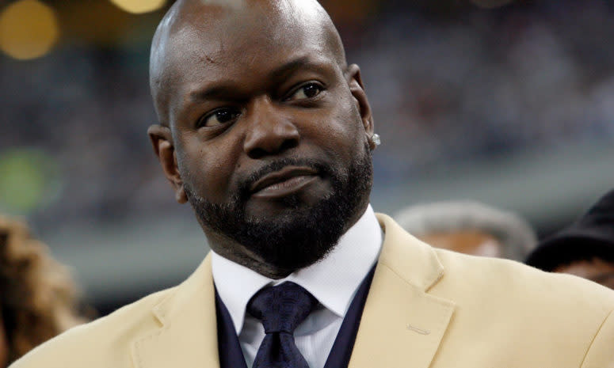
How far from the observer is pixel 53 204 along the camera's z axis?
14289 mm

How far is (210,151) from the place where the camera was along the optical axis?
12.8 ft

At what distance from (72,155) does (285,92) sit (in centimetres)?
1098

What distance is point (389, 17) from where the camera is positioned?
14102mm

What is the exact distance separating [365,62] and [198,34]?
10033 mm

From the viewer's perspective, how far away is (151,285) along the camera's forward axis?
13789 mm

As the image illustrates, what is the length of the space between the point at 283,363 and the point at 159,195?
1063 cm

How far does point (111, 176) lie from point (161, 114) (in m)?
10.2

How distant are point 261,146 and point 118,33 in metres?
11.5

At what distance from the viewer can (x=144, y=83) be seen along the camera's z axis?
14.8 m

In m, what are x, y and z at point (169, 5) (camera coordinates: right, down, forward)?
(-1.14, -1.48, 14.30)

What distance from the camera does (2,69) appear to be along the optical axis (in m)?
14.9

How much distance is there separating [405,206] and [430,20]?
177cm

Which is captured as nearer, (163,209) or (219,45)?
(219,45)

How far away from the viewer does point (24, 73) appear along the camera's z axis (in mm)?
14852

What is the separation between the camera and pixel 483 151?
42.4 ft

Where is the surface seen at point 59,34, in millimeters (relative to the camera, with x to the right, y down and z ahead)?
(-2166, -1308, 15094)

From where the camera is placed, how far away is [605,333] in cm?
340

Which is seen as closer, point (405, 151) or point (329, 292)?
point (329, 292)

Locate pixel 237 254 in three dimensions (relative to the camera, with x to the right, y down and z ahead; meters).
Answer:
(-0.17, 0.17, 4.09)

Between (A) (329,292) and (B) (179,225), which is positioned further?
(B) (179,225)
